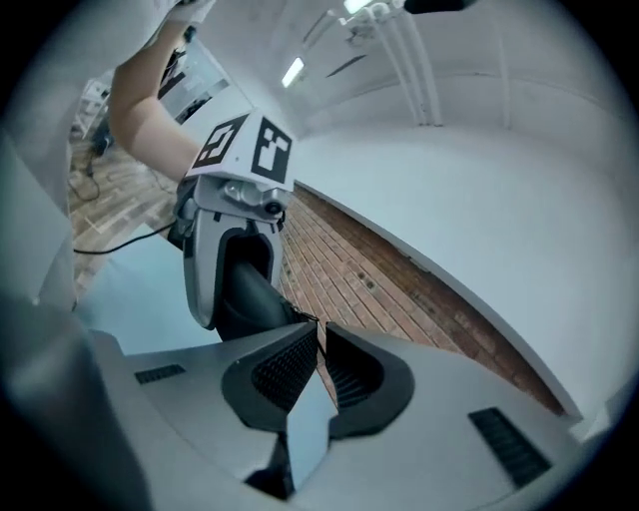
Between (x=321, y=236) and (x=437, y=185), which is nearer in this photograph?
(x=437, y=185)

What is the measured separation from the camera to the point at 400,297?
598 mm

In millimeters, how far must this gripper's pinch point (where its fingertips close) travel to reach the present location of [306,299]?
775

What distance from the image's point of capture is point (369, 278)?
0.725 metres

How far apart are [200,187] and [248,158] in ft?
0.161

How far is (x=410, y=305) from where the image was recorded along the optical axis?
558mm

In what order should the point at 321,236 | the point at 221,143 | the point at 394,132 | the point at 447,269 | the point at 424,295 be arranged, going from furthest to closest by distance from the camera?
the point at 394,132 → the point at 321,236 → the point at 424,295 → the point at 447,269 → the point at 221,143

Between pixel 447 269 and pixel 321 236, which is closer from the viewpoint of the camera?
pixel 447 269

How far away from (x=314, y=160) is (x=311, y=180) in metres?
0.546

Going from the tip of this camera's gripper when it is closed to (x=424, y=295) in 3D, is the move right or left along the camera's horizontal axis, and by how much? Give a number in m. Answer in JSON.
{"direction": "right", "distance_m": 0.450}

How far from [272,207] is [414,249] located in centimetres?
63.0

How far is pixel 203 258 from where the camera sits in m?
0.111

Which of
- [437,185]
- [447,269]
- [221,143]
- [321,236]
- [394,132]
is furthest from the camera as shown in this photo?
[394,132]

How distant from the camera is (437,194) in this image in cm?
66.9

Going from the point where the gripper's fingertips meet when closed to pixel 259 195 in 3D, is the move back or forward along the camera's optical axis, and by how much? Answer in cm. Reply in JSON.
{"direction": "forward", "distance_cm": 3.3}

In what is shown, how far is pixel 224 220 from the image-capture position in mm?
125

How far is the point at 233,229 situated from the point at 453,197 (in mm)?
941

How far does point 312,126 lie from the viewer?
106.45 inches

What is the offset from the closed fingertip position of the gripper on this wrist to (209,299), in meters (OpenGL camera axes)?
(-0.090, 0.009, -0.005)

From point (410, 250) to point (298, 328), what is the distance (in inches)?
26.94

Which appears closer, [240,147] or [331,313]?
[240,147]

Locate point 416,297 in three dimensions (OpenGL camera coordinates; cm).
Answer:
(41.2, -20.6, -56.2)

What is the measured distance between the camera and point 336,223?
109.3 cm

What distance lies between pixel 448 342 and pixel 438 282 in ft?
0.811

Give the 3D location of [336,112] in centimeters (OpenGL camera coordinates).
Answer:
(30.3, 242.0, -211.6)

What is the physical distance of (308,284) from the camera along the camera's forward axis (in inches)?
35.22

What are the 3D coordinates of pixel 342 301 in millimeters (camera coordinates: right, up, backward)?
(115, -261, -725)
